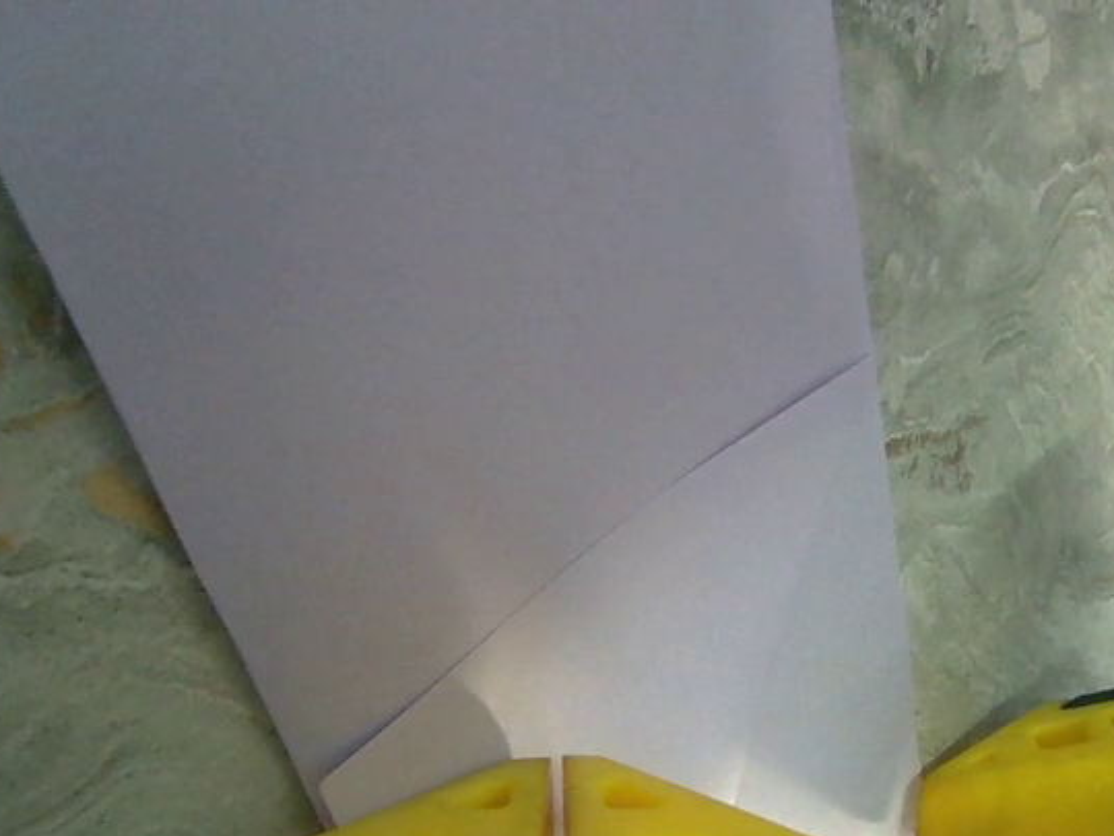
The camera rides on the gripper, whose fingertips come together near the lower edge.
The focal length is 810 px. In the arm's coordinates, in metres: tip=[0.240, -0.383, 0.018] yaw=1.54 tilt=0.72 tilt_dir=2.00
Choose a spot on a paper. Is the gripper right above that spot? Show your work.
Paper: pixel (428, 279)
Spot straight below the gripper: (540, 793)
Error right in the image ≈ -0.015 m
Error up in the image ≈ 0.058 m
Image right, in the arm's axes = (cos(yaw), sin(yaw)) = (cos(1.54), sin(1.54)) = (0.031, 1.000)
Image up, in the arm's axes = (-sin(yaw), cos(yaw)) = (-1.000, 0.031)
Move = error right × image right + error up × image up = -0.015 × (0.031, 1.000) + 0.058 × (-1.000, 0.031) = (-0.058, -0.013) m
New position = tip + move = (0.240, -0.383) + (-0.058, -0.013) = (0.182, -0.396) m
Distance to move = √((-0.058)² + (-0.013)²) = 0.059 m
Lined up (within 0.02 m)? 0.059 ≥ 0.02, so no
